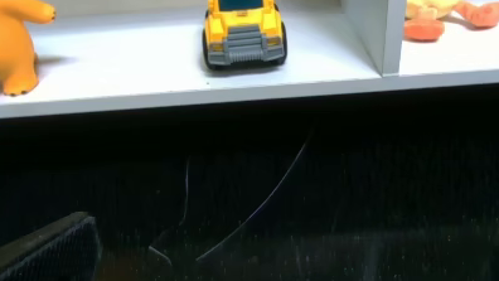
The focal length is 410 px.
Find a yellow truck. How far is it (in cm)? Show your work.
Location: (246, 30)
Edges: (206, 15), (278, 9)
Size in pixels = √((278 - 206)² + (15 - 9)²) = 72 px
Physical size ≈ 5.5 cm
Distance = focal length × physical size / size in pixels = 410 × 5.5 / 72 = 31.3 cm
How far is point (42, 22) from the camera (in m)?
0.310
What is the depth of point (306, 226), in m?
0.306
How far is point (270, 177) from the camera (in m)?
0.358
